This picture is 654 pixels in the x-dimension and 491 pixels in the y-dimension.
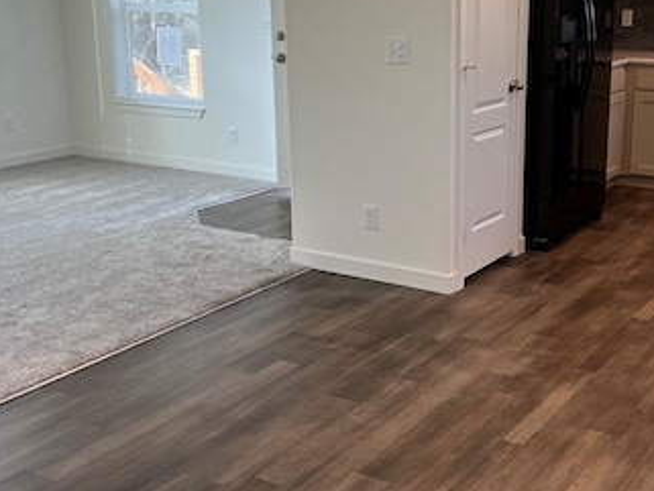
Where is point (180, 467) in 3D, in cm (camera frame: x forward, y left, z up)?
(286, 44, -67)

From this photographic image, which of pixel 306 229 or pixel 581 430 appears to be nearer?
pixel 581 430

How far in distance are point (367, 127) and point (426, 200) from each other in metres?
0.46

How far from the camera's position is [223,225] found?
5523 mm

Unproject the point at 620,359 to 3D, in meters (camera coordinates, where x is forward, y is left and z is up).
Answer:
(3.48, -1.15, -0.45)

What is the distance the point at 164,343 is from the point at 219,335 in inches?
8.8

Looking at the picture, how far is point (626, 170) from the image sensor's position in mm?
6235

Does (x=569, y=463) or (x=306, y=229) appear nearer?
(x=569, y=463)

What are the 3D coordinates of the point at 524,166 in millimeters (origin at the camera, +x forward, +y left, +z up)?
(4740, -1051, 422)

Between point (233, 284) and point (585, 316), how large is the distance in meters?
1.67

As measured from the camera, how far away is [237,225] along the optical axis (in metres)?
5.52

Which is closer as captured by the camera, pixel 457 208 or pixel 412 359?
pixel 412 359

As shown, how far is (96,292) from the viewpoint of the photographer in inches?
174

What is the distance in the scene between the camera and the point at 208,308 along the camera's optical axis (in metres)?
4.16

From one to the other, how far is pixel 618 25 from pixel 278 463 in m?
4.99

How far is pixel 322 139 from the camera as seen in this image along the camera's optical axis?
448cm

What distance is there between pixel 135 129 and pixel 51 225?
1.92 metres

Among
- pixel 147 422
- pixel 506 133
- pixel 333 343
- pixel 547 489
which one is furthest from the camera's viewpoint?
pixel 506 133

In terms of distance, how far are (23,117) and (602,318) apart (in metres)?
5.11

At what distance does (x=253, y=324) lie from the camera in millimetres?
3971

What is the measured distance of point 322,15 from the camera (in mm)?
4306

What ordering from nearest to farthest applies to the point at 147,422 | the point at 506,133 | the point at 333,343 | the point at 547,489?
the point at 547,489 < the point at 147,422 < the point at 333,343 < the point at 506,133

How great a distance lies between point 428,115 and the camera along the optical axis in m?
4.10
